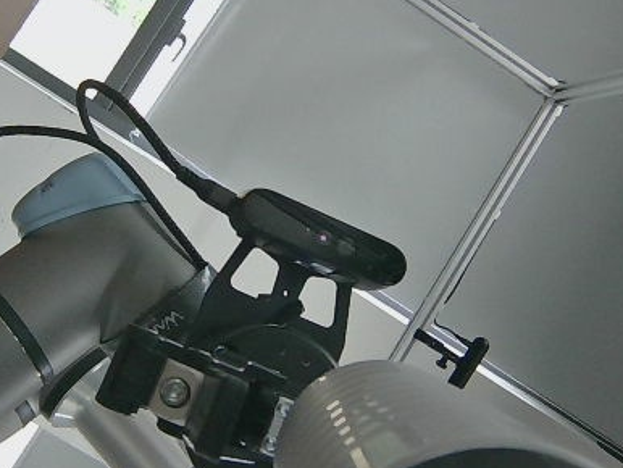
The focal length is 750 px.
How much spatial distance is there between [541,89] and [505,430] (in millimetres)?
1400

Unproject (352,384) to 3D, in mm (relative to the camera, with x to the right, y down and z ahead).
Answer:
(11, 41, 207)

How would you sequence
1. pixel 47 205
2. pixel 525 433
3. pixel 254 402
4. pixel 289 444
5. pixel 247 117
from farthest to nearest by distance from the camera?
1. pixel 247 117
2. pixel 47 205
3. pixel 254 402
4. pixel 289 444
5. pixel 525 433

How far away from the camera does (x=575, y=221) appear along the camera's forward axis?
299.1cm

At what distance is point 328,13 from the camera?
2.713m

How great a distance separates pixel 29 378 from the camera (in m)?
0.422

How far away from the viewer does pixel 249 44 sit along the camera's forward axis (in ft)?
8.698

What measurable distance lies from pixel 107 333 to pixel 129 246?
0.056 meters

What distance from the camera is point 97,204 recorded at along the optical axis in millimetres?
475

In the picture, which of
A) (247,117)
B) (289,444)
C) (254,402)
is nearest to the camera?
(289,444)

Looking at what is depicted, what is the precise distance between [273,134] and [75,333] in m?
2.279

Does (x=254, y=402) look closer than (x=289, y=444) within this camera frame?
No

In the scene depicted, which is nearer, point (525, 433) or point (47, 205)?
point (525, 433)

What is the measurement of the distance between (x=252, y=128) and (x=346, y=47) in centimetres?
45.5

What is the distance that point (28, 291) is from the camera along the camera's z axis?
428 mm

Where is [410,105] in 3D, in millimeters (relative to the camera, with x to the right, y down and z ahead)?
(362, -473, 2791)

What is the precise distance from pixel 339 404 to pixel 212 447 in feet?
0.314

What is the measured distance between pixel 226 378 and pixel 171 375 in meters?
0.021

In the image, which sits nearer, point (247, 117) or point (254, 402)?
point (254, 402)

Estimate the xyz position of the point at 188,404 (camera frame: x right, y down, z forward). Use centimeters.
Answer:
(-4.6, 6.3, 28.0)

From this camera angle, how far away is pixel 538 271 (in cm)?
295.9

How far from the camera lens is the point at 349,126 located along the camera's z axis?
2.741m

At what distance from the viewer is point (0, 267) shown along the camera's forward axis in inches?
17.33
